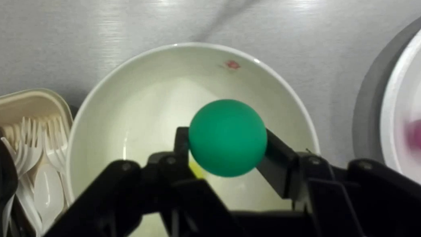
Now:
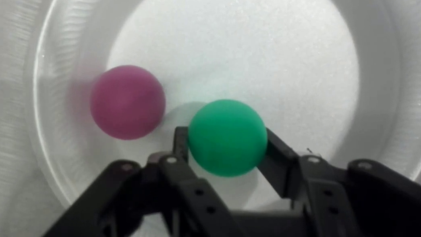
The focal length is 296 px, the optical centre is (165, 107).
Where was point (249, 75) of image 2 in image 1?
out of view
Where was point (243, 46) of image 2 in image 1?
out of view
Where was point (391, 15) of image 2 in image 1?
out of view
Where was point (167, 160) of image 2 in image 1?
on the gripper
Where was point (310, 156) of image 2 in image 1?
on the gripper
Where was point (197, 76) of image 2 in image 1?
out of view
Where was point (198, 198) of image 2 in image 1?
on the gripper
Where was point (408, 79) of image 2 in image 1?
out of view
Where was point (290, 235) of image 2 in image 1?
on the gripper
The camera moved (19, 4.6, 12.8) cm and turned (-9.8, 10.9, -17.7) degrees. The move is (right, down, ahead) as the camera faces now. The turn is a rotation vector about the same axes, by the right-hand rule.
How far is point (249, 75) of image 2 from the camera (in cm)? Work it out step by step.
In image 1: out of view, so can't triangulate
Depth by eye: about 18.0 cm
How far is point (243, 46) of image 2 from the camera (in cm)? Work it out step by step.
In image 1: out of view, so can't triangulate
Depth by eye: about 17.5 cm
